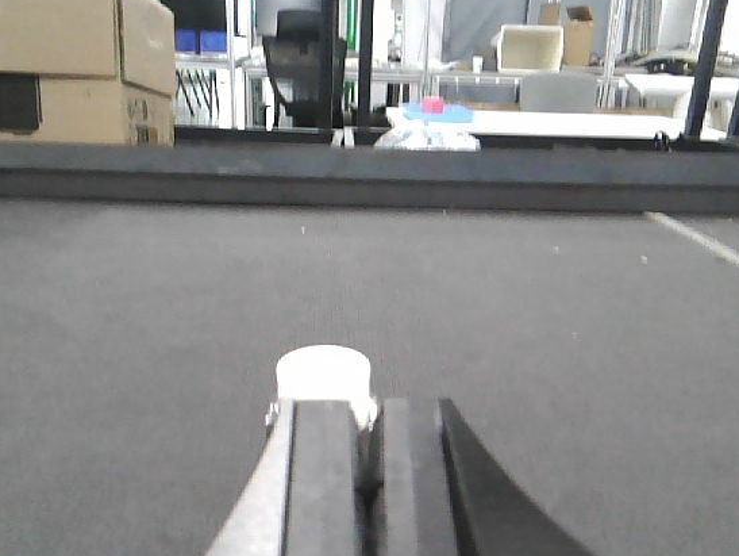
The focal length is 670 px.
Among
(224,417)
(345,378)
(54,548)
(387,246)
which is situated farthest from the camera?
(387,246)

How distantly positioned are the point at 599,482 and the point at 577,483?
0.043 feet

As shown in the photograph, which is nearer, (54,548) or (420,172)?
(54,548)

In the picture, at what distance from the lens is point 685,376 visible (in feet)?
1.701

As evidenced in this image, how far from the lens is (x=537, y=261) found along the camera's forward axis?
77.7 centimetres

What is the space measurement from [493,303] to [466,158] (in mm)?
376

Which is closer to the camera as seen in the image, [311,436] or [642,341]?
[311,436]

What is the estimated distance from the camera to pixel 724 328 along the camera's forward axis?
2.002 ft

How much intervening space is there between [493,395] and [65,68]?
2.494 ft

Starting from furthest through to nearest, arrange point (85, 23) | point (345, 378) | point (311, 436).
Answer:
point (85, 23), point (345, 378), point (311, 436)

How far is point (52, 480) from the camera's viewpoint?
382 millimetres

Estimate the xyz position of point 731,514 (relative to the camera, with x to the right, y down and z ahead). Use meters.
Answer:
(0.196, 0.128, 0.369)

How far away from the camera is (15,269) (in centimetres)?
69.2

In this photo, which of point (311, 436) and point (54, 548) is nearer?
point (311, 436)

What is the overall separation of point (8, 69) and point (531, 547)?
1025 mm

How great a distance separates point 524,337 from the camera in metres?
0.583

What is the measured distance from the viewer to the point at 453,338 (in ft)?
1.892

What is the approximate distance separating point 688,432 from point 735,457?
0.033 metres

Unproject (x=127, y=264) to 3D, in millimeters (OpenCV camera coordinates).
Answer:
(-260, -15, 721)

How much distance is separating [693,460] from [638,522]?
0.261 feet

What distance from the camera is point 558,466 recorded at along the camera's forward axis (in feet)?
1.337

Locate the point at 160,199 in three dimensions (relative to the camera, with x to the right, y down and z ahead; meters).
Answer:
(-0.301, -0.113, 0.960)

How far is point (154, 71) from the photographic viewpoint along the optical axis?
3.446 ft
